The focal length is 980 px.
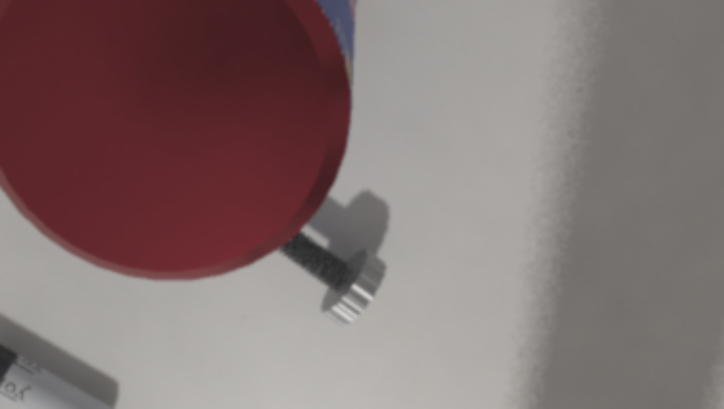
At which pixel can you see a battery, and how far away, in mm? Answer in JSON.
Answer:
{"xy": [39, 392], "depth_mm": 320}

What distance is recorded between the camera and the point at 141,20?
178 millimetres

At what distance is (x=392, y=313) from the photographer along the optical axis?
324 mm

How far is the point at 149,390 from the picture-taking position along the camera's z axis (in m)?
0.34

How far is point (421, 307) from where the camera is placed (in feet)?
1.06

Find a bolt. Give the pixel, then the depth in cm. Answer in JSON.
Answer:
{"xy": [340, 276], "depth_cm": 30.2}

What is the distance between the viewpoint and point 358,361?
0.33 metres

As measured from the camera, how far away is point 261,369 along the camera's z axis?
0.33 meters

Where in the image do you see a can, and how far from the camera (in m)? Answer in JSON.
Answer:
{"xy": [170, 81], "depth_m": 0.182}
